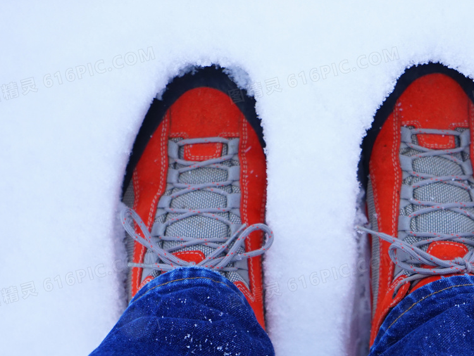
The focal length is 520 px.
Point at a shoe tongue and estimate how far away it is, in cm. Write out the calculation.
Location: (447, 249)
Edge pixels: (426, 249), (467, 250)
Span in pixels = sqrt((467 - 426)**2 + (250 - 249)**2) = 41 px
Real span ~ 2.9 cm
Distance from the camera = focal length * real span / span in pixels = 520 * 2.9 / 41 = 36.8 cm
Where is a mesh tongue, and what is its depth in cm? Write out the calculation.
Location: (202, 203)
Edge pixels: (180, 137), (202, 258)
Span in pixels = sqrt((202 - 180)**2 + (258 - 137)**2) = 123 px
Real span ~ 8.8 cm
Distance from the camera = focal length * real span / span in pixels = 520 * 8.8 / 123 = 37.2 cm
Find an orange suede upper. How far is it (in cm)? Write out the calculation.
Location: (386, 173)
Edge pixels: (373, 342), (450, 78)
Span in pixels = sqrt((450 - 373)**2 + (342 - 78)**2) = 275 px
Real span ~ 20.4 cm
Distance from the camera = focal length * real span / span in pixels = 520 * 20.4 / 275 = 38.6 cm
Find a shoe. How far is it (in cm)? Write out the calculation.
Location: (433, 187)
Edge pixels: (373, 343), (441, 66)
Span in pixels = sqrt((441 - 373)**2 + (343 - 66)**2) = 285 px
Real span ~ 20.9 cm
Distance from the camera = focal length * real span / span in pixels = 520 * 20.9 / 285 = 38.1 cm
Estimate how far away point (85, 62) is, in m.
0.371
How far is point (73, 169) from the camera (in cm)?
37.2
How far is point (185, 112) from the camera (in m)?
0.385
